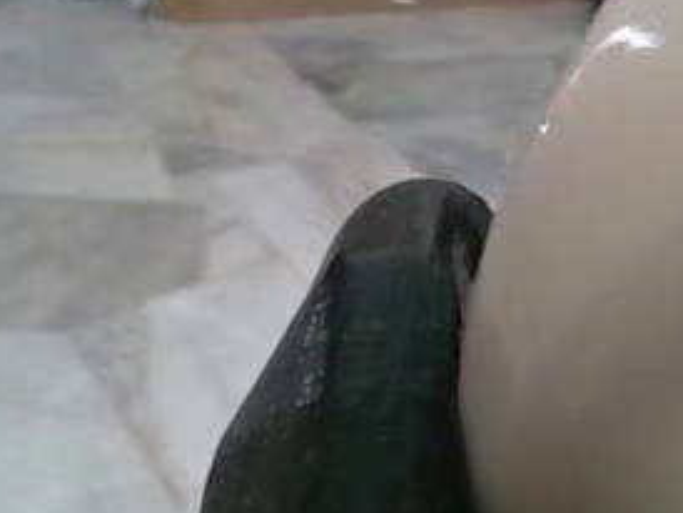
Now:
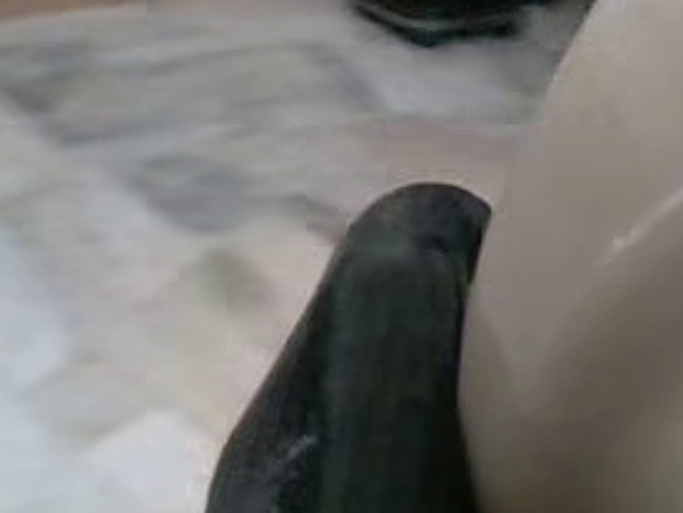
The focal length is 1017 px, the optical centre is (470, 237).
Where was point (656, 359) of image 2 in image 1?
on the gripper
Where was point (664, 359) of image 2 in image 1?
on the gripper
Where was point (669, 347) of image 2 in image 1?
on the gripper
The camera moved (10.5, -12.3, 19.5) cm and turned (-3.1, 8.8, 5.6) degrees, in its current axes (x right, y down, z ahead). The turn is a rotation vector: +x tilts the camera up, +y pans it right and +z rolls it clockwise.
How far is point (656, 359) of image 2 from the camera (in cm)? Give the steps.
Match in image 1: it moves with the camera, so can't triangulate
Depth ≈ 7.3 cm
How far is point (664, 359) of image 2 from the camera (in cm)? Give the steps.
Match in image 1: it moves with the camera, so can't triangulate
Depth ≈ 7.3 cm
